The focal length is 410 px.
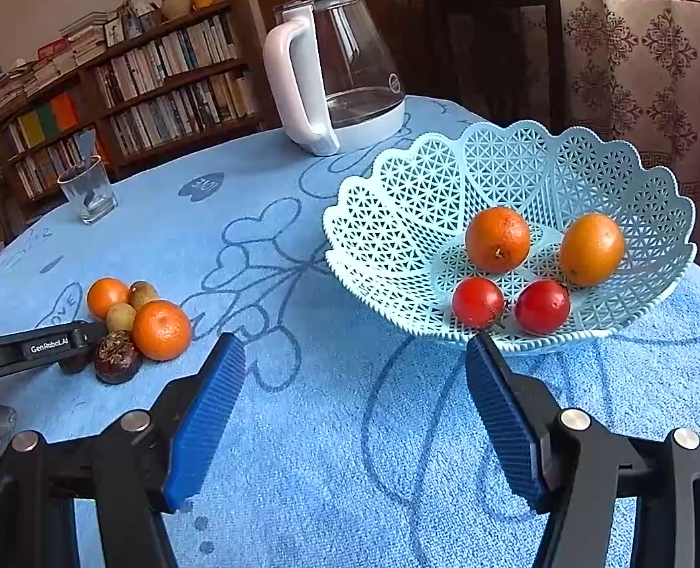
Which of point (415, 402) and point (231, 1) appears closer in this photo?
point (415, 402)

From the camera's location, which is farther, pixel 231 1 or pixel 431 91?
pixel 431 91

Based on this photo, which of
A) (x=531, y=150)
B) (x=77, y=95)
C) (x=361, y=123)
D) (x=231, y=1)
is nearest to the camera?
(x=531, y=150)

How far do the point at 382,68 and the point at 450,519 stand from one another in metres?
0.441

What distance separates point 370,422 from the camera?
0.613 feet

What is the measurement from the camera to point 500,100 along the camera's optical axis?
102.8cm

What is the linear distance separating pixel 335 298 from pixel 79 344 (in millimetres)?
164

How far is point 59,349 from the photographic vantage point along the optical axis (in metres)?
0.189

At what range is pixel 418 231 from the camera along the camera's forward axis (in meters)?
0.281

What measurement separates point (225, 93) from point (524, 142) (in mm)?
1615

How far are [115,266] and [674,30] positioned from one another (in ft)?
2.992

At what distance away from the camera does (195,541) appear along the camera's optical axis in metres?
0.149

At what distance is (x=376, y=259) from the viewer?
0.818ft

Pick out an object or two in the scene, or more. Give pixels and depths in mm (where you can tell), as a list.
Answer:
- pale blue lattice basket [403, 207]: 283 mm
- glass kettle [337, 68]

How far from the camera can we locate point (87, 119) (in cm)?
156.8

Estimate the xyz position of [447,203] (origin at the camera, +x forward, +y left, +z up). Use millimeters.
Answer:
(292, -73, 59)

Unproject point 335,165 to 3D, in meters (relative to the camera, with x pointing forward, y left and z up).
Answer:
(0.415, 0.015, 0.124)

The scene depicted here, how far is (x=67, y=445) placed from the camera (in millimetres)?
69
